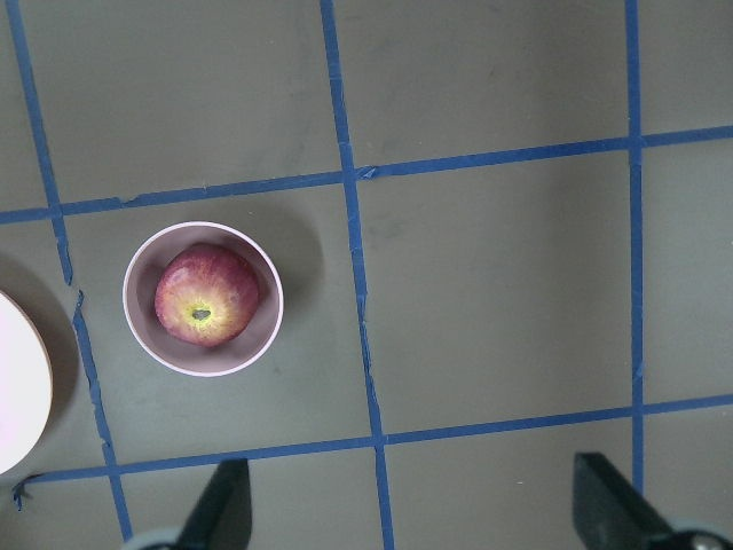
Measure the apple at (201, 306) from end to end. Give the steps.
True size ≈ 7.4 cm
Opposite edges: (185, 340), (230, 250)
Size in the image = √((230 − 185)² + (340 − 250)²) = 101 px
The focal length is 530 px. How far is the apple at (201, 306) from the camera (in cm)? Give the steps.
Distance = focal length × true size ÷ size in the image = 530 × 7.4 ÷ 101 = 38.8 cm
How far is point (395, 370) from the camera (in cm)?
46.5
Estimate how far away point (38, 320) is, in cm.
45.0
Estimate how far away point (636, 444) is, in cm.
48.4
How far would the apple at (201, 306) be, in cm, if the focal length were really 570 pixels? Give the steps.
Distance = focal length × true size ÷ size in the image = 570 × 7.4 ÷ 101 = 41.8 cm
